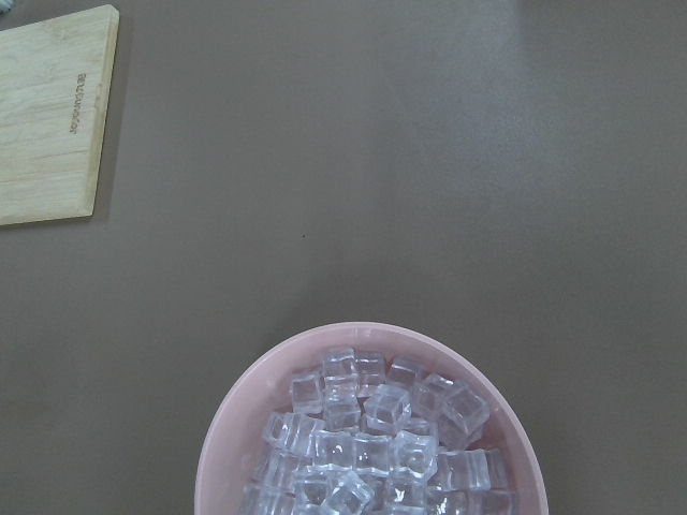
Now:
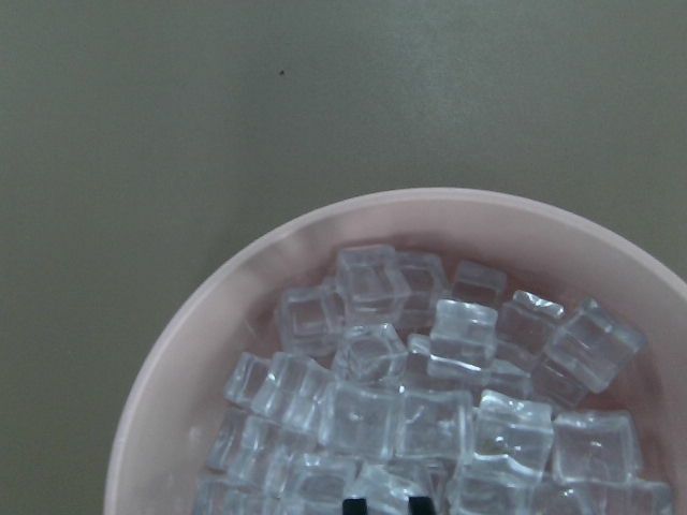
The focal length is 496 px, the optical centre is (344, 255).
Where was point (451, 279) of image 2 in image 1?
[388, 368]
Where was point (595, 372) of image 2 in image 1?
[465, 423]
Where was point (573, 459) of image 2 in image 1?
[456, 476]
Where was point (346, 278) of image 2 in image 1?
[326, 368]
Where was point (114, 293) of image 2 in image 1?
[204, 376]
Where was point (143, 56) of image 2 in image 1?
[223, 228]
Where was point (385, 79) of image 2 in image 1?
[366, 237]
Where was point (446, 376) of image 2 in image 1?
[378, 427]
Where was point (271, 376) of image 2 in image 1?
[285, 426]
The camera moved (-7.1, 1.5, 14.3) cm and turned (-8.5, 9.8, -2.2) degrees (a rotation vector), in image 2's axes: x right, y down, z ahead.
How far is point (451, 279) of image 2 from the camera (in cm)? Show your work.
Match in image 1: (388, 368)
Lens distortion: small
With the camera's turn undone = (388, 368) rotated by (8.5, -9.8, 2.2) degrees = (300, 292)
Disparity in x = 300 − 451 = -151 px
Pixels from centre = 300 − 344 = -44 px
Depth = (focal length × move right − pixels from centre × move ahead) / disparity = (496 × (-7.1) − (-44) × 14.3) / (-151) = (-3521.6 − (-629.2)) / (-151) = -2892.4 / (-151) = 19.2 cm
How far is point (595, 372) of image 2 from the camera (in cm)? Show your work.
Match in image 1: (465, 423)
Lens distortion: small
With the camera's turn undone = (465, 423) rotated by (8.5, -9.8, 2.2) degrees = (370, 344)
Disparity in x = 370 − 595 = -225 px
Pixels from centre = 370 − 344 = 26 px
Depth = (focal length × move right − pixels from centre × move ahead) / disparity = (496 × (-7.1) − 26 × 14.3) / (-225) = (-3521.6 − 371.8) / (-225) = -3893.4 / (-225) = 17.3 cm
